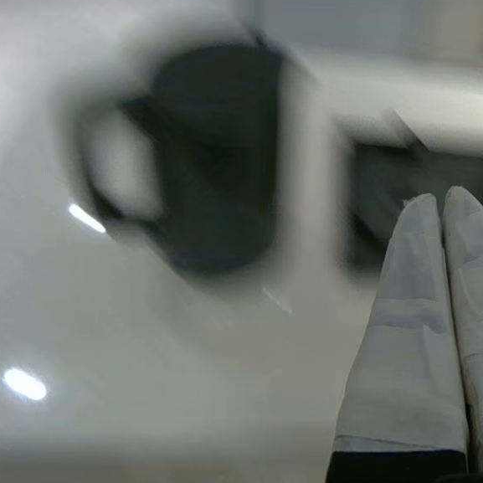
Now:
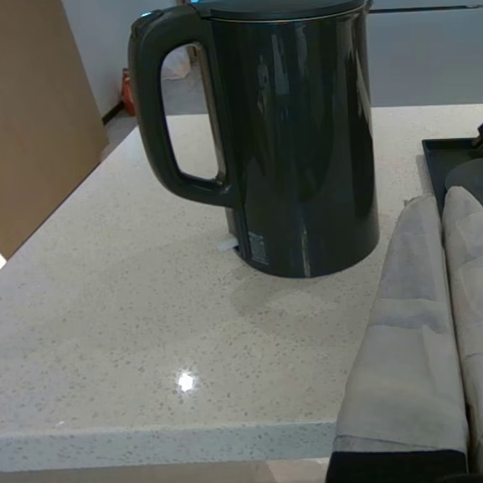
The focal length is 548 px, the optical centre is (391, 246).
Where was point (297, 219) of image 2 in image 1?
[211, 251]
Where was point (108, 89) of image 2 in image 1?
out of view
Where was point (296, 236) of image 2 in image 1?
[210, 261]
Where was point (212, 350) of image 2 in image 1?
[132, 360]
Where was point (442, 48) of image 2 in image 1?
out of view
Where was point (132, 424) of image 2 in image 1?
[68, 427]
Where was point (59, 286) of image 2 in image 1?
out of view
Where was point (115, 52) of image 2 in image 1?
out of view
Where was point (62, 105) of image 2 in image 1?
out of view
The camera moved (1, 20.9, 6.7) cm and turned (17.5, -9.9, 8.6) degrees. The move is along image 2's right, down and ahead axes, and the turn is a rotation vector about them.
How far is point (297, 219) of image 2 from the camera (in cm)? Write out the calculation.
In image 1: (211, 251)
Lens distortion: small
With the camera's turn undone = (211, 251) rotated by (-17.5, 9.9, -8.6) degrees = (320, 441)
Shift in y = 441 - 219 = 222 px
Pixels from centre = 441 - 246 = 195 px
Depth = (focal length * move down - pixels from centre * move ahead) / shift = (548 * 20.9 - 195 * 6.7) / 222 = (11453.2 - 1306.5) / 222 = 10146.7 / 222 = 45.7 cm
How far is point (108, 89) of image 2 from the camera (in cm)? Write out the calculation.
In image 1: out of view, so can't triangulate
Estimated depth: about 316.6 cm
